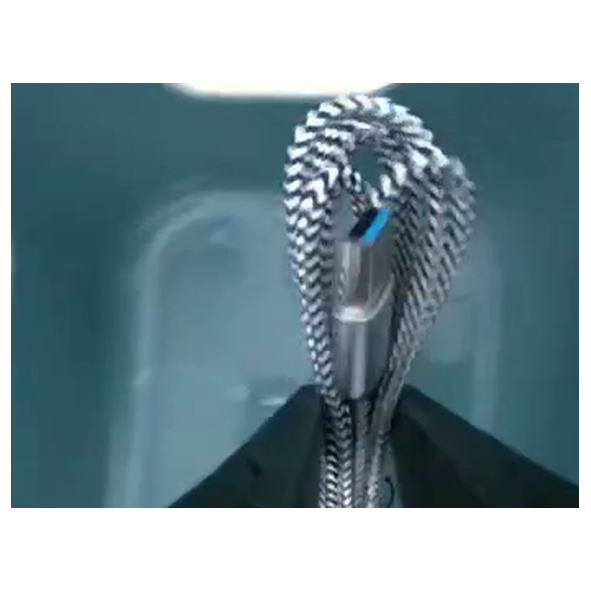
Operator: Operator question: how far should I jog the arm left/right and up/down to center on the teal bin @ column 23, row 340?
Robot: 8.1 centimeters left, then 0.2 centimeters up
